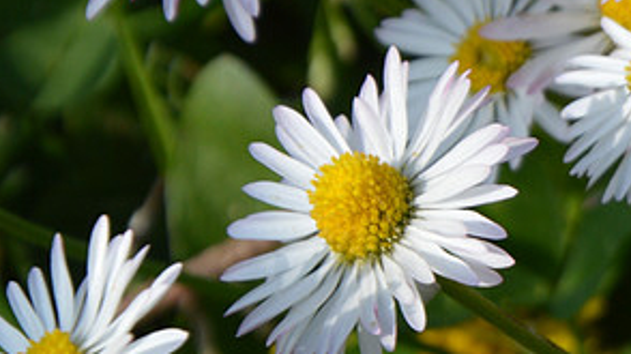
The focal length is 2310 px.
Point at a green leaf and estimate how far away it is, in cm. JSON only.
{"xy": [215, 153], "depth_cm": 19.1}
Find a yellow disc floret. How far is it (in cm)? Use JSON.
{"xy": [361, 204], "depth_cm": 15.4}
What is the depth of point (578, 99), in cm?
16.5
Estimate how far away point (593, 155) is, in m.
0.16
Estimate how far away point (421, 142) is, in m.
0.16
